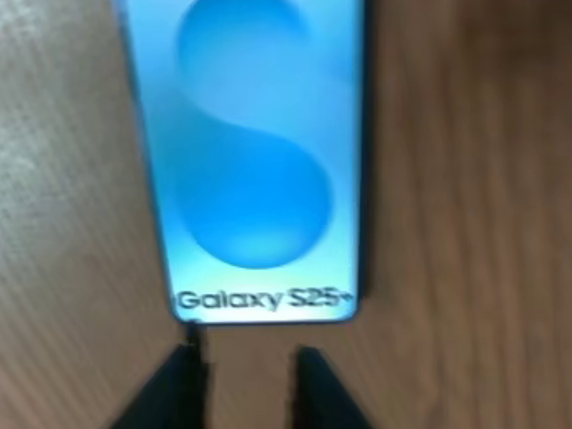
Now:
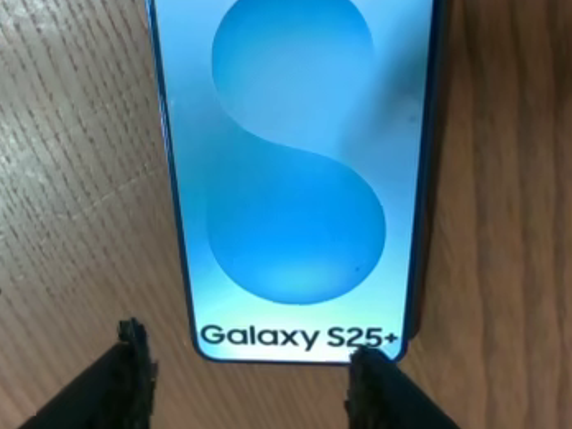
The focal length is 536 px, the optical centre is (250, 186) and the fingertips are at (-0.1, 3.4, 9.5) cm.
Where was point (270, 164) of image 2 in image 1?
[231, 144]
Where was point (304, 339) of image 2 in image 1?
[270, 301]
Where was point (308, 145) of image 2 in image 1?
[263, 125]
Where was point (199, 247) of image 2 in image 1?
[173, 222]
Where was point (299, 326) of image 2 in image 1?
[264, 289]
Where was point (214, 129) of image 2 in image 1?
[183, 114]
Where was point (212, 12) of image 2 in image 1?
[176, 12]
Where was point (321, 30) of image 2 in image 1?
[267, 25]
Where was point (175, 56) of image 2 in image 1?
[147, 52]
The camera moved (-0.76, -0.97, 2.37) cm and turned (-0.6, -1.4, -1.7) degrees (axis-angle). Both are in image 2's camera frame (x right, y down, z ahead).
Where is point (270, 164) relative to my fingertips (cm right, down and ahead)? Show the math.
Match in image 1: (231, 144)
Lens distortion: small
Without the rotation = (231, 144) rotated by (0.6, 1.4, 1.7) degrees = (245, 138)
Shift in y = 138 - 164 = -26 px
Pixels from centre = 138 - 186 = -48 px
Depth = (focal length · move down - pixels from centre · move ahead) / shift = (536 · (-0.97) - (-48) · 2.37) / (-26) = (-519.92 - (-113.76)) / (-26) = -406.16 / (-26) = 15.6 cm
Right of the camera = (x - centre x) · depth / focal length = (270 - 250) · 15.6 / 536 = 0.6 cm
Down from the camera = (y - centre y) · depth / focal length = (164 - 186) · 15.6 / 536 = -0.6 cm
From the fingertips = (right, down, depth) - fingertips = (0.6, -0.6, 15.6) - (-0.1, 3.4, 9.5) = (0.7, -4.0, 6.1) cm
Is that point where the fingertips would close? no
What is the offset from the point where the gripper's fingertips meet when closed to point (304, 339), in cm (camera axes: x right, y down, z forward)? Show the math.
Match in image 1: (270, 301)
Lens distortion: small
Without the rotation = (270, 301) rotated by (0.6, 1.4, 1.7) degrees = (280, 296)
Shift in y = 296 - 339 = -43 px
Pixels from centre = 296 - 186 = 110 px
Depth = (focal length · move down - pixels from centre · move ahead) / shift = (536 · (-0.97) - 110 · 2.37) / (-43) = (-519.92 - 260.7) / (-43) = -780.62 / (-43) = 18.2 cm
Right of the camera = (x - centre x) · depth / focal length = (304 - 250) · 18.2 / 536 = 1.8 cm
Down from the camera = (y - centre y) · depth / focal length = (339 - 186) · 18.2 / 536 = 5.2 cm
From the fingertips = (right, down, depth) - fingertips = (1.8, 5.2, 18.2) - (-0.1, 3.4, 9.5) = (1.9, 1.8, 8.7) cm
Is that point where the fingertips would close? no
